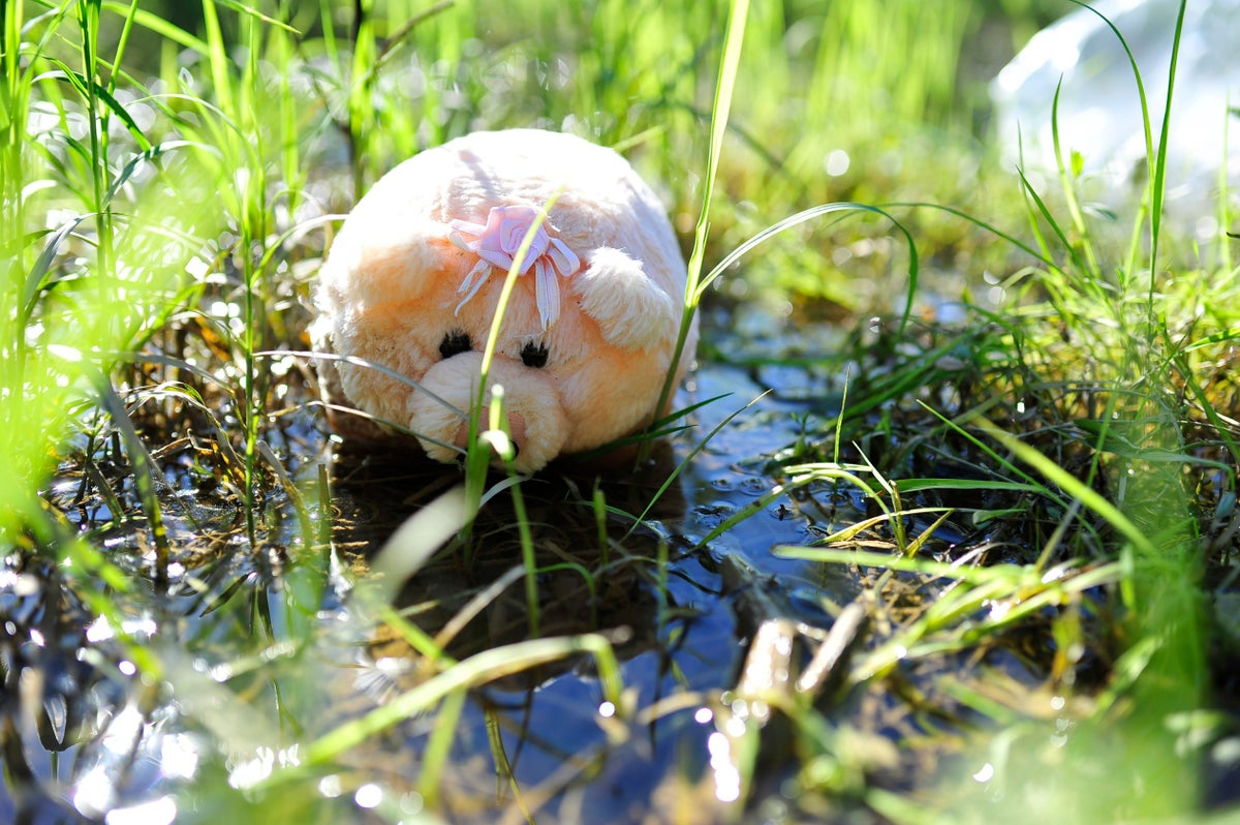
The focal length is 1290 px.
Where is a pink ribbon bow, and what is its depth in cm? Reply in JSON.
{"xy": [504, 250], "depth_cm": 48.1}
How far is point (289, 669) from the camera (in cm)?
41.3
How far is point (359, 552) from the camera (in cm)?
48.1
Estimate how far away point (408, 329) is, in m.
0.490
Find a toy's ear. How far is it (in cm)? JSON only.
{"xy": [624, 300], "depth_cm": 47.3}
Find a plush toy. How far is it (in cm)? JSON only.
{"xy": [460, 274], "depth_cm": 48.4}
